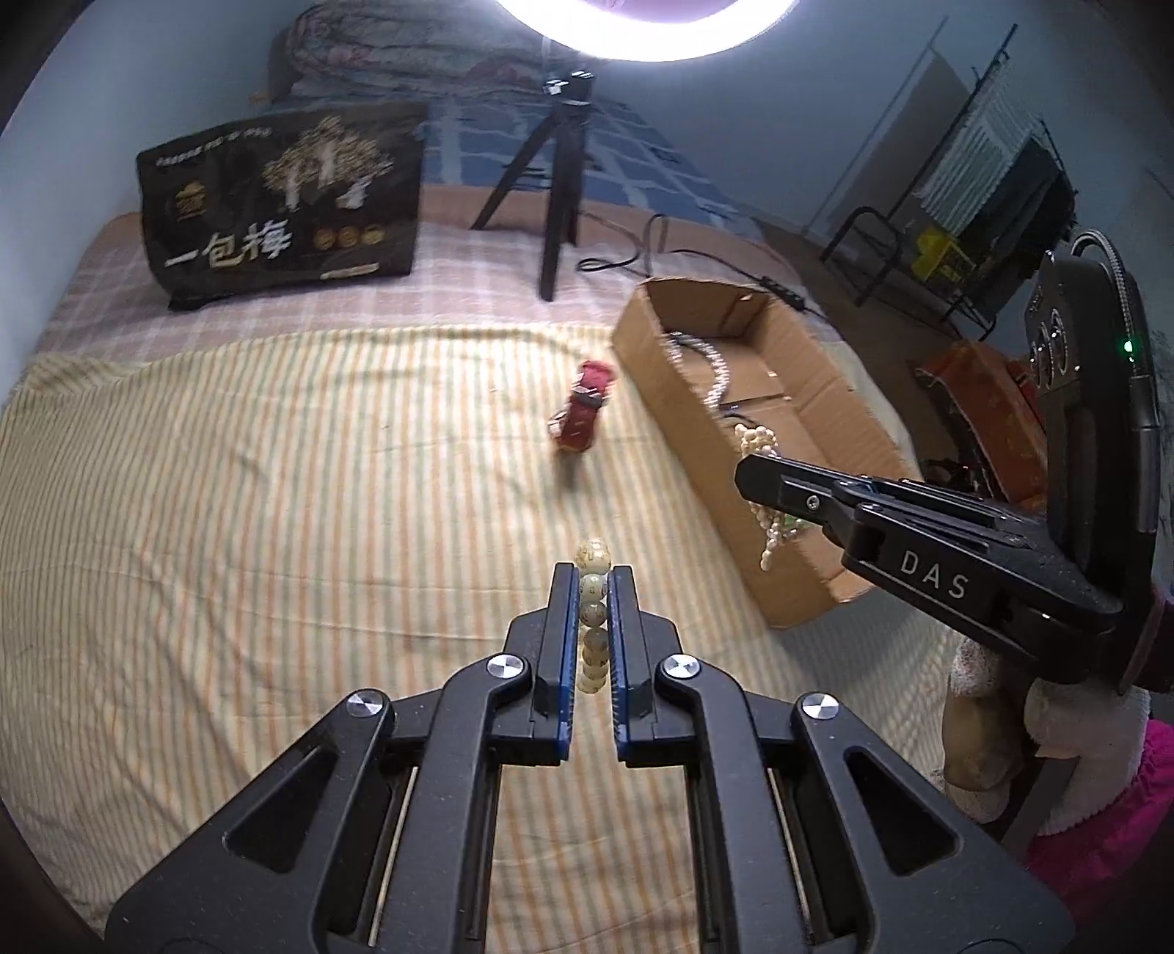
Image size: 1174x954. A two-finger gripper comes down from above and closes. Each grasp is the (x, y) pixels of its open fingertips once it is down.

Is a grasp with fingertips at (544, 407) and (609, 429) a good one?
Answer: Yes

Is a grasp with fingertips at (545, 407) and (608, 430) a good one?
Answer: Yes

